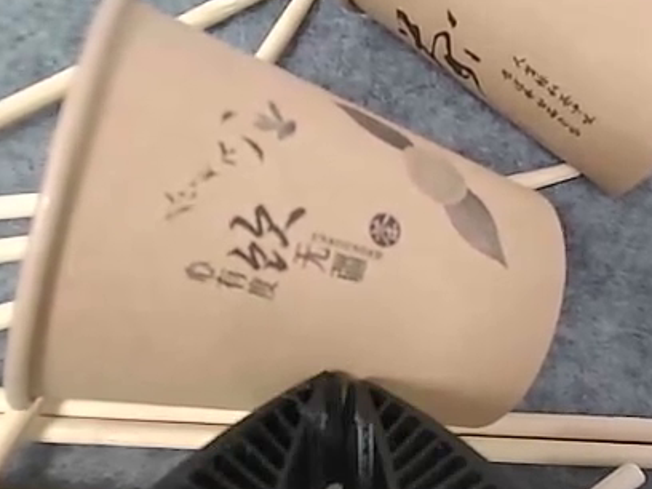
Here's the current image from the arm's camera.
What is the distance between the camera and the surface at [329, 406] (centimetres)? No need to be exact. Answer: Roughly 12 centimetres.
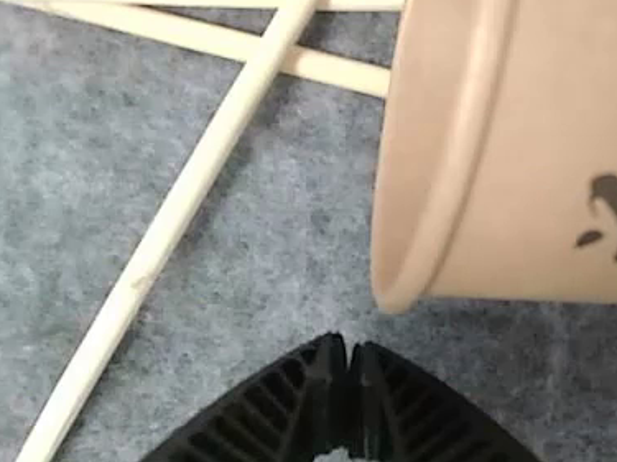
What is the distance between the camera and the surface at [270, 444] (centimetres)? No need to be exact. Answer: Roughly 10 centimetres.
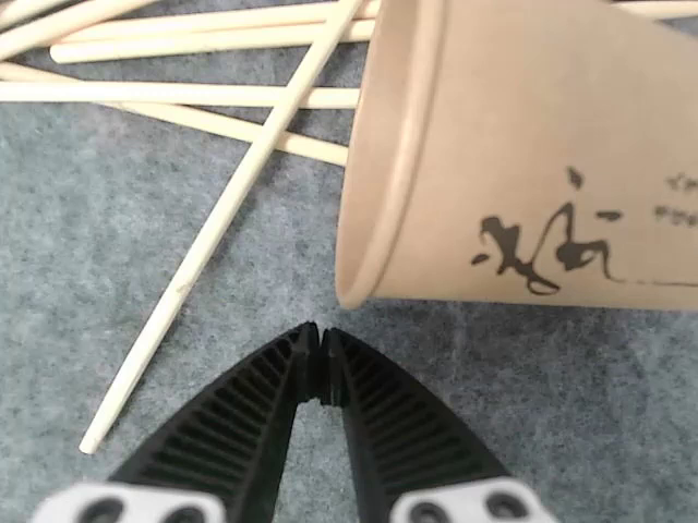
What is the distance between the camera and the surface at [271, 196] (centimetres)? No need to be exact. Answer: Roughly 14 centimetres.
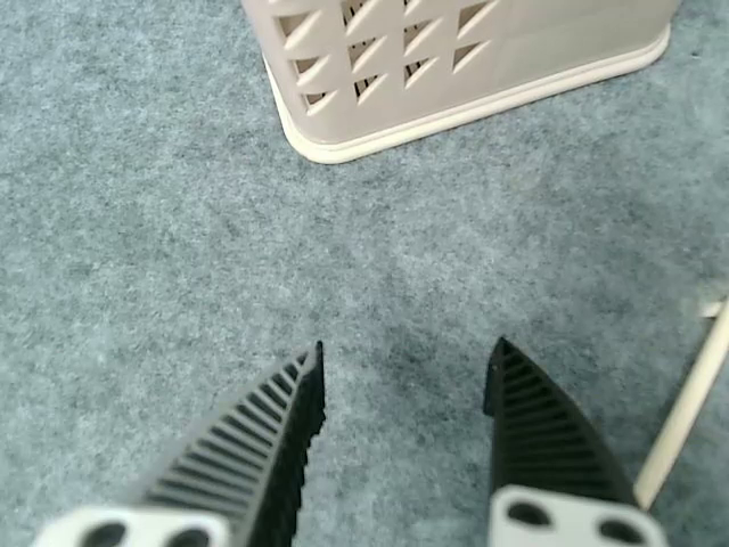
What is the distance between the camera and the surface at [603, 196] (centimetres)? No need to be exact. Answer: Roughly 16 centimetres.
